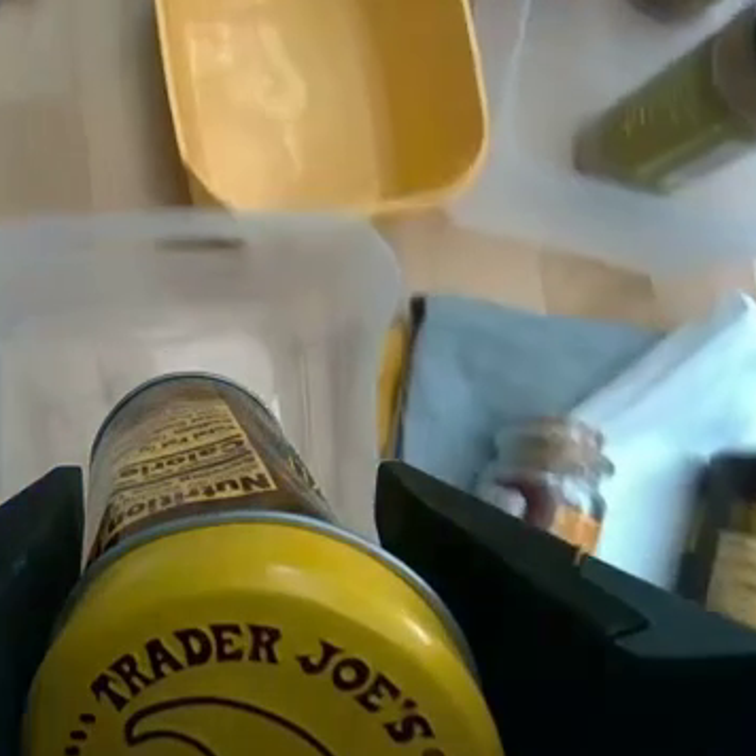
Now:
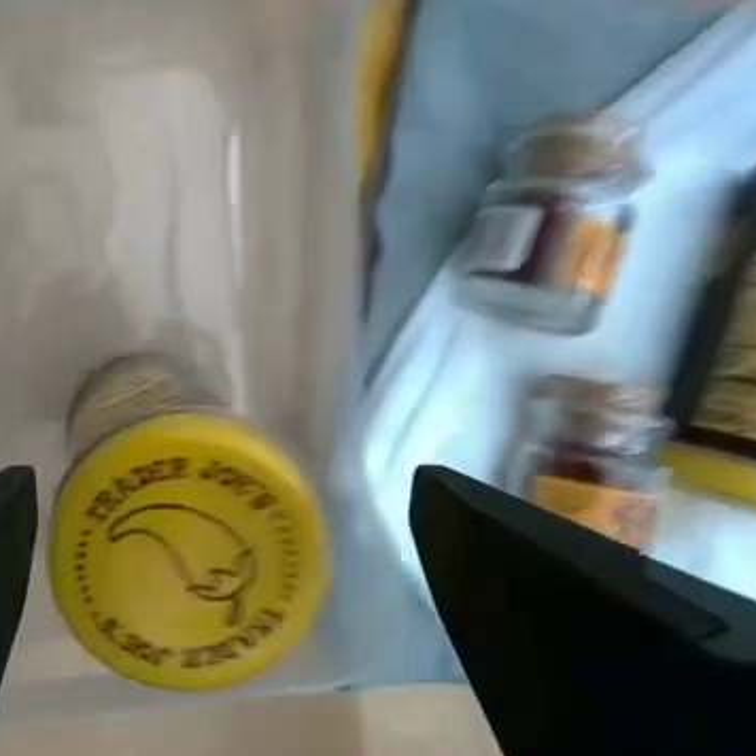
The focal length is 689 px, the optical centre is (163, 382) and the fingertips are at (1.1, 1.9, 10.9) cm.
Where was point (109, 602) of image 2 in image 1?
out of view
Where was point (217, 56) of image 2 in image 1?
[261, 349]
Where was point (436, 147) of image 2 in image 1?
[439, 435]
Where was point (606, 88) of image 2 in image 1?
[575, 390]
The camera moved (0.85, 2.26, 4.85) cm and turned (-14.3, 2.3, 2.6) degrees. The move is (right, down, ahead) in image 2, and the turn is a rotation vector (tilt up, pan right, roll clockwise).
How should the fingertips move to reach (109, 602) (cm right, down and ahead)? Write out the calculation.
Same point in image 1: out of view, so can't triangulate
Estimated depth ~ 11.4 cm
Right of the camera = (x - centre x) * depth / focal length = (109 - 163) * 11.4 / 689 = -0.9 cm
Down from the camera = (y - centre y) * depth / focal length = (602 - 382) * 11.4 / 689 = 3.6 cm
From the fingertips = (right, down, depth) - fingertips = (-0.9, 3.6, 11.4) - (1.1, 1.9, 10.9) = (-2.0, 1.7, 0.5) cm
If I closed now, would that point be between the fingertips? no
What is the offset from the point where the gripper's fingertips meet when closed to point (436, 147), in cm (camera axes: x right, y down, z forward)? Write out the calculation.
Same point in image 1: (439, 435)
Lens distortion: small
Without the rotation = (439, 435) rotated by (14.3, -2.3, -2.6) degrees = (409, 250)
Parallax in y = 250 - 147 = 103 px
Pixels from centre = 250 - 382 = -132 px
Depth = (focal length * move down - pixels from centre * move ahead) / parallax = (689 * 2.26 - (-132) * 4.85) / 103 = (1557.14 - (-640.2)) / 103 = 2197.34 / 103 = 21.3 cm
Right of the camera ~ 8.6 cm
Down from the camera ~ -7.4 cm
From the fingertips = (right, down, depth) - fingertips = (8.6, -7.4, 21.3) - (1.1, 1.9, 10.9) = (7.5, -9.3, 10.4) cm
If I closed now, would that point be between the fingertips? no
